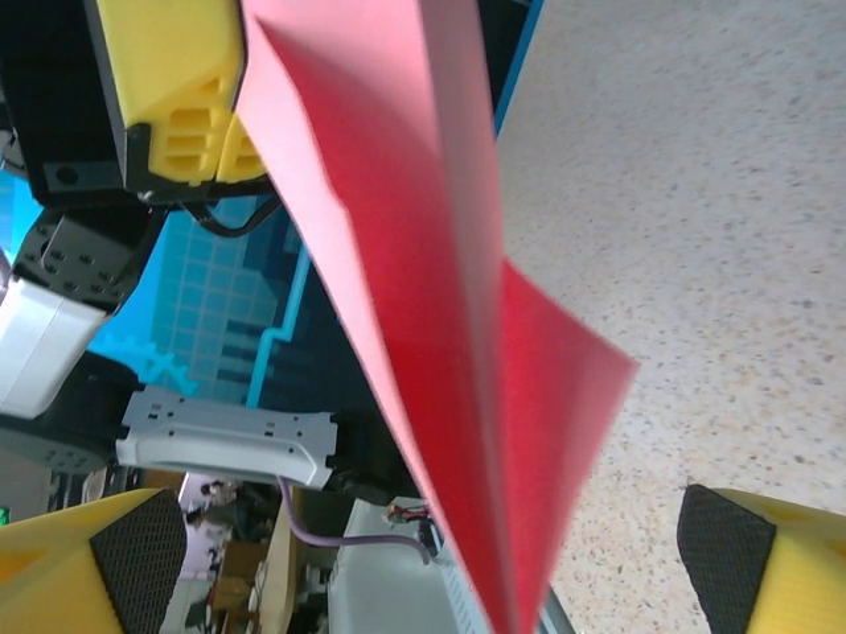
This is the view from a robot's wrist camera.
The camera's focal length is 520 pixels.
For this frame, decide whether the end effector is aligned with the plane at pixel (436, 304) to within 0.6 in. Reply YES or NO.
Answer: NO
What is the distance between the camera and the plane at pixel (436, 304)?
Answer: 3 in
